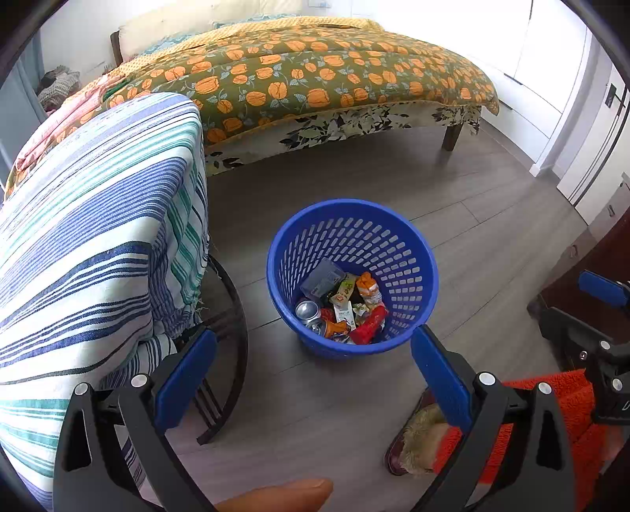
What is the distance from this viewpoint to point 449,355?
3.12 inches

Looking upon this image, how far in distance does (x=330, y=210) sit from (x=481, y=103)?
2.666 feet

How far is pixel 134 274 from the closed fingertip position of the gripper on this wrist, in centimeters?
10.3

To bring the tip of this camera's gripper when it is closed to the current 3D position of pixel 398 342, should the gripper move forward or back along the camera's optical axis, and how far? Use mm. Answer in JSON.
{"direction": "forward", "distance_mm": 148}

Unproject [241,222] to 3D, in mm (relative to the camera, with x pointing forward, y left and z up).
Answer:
(700, 221, 124)

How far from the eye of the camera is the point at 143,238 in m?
0.105

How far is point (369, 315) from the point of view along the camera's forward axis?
478 millimetres

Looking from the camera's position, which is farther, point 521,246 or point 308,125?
point 521,246

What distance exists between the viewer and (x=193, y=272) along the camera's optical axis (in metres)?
0.255

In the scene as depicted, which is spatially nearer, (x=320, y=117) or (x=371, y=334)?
(x=371, y=334)

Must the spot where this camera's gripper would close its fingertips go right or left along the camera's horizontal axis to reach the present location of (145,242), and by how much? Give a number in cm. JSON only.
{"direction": "left", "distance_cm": 9.2}

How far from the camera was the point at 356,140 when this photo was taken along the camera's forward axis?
947mm

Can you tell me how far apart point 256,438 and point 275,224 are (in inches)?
22.55

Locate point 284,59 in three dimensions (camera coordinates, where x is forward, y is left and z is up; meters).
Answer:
(0.392, 0.068, 0.457)

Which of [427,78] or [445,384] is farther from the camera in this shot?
[427,78]

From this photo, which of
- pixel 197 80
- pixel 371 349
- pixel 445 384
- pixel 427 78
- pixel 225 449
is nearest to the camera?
pixel 445 384

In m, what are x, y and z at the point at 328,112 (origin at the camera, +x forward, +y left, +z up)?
(0.478, -0.033, 0.351)

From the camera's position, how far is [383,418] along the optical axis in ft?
1.464

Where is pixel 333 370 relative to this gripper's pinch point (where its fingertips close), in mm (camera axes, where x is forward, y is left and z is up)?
(373, -43, -206)

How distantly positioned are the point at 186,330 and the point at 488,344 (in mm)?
708

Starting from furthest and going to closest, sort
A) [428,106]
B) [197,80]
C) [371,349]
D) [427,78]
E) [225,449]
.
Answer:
[428,106], [427,78], [225,449], [197,80], [371,349]

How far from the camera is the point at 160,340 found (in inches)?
7.96

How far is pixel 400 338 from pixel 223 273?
0.464 meters

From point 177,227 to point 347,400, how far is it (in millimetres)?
477

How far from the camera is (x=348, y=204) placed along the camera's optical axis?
40.0 centimetres

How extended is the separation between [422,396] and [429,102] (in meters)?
0.807

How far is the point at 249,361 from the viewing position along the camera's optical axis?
1.662ft
